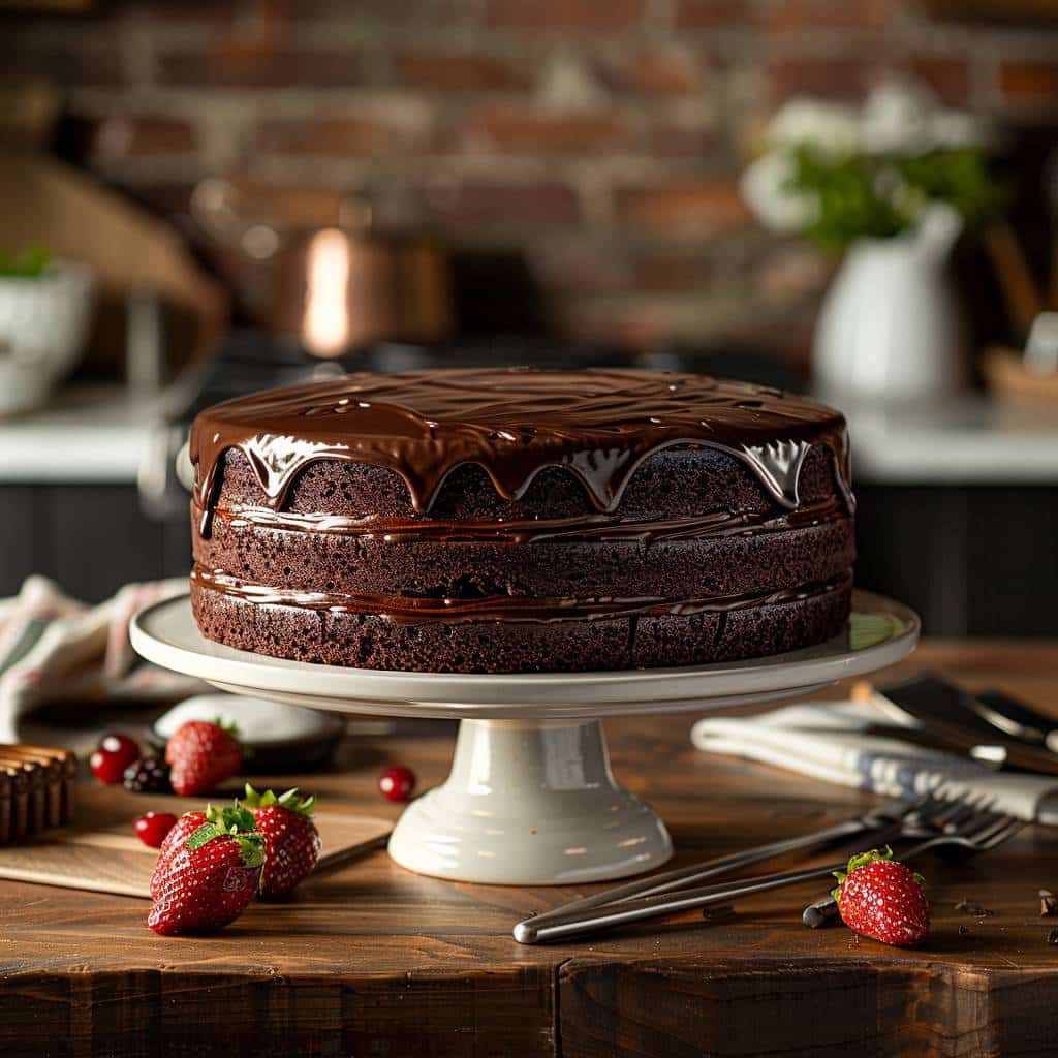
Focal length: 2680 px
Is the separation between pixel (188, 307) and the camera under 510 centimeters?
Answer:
yes
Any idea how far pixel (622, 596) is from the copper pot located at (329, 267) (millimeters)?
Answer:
1069 millimeters
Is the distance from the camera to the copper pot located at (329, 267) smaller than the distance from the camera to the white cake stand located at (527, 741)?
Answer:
no
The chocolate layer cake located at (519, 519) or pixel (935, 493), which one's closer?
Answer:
the chocolate layer cake located at (519, 519)
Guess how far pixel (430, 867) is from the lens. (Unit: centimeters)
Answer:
94.4 centimeters
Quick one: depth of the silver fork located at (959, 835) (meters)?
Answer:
0.963 meters
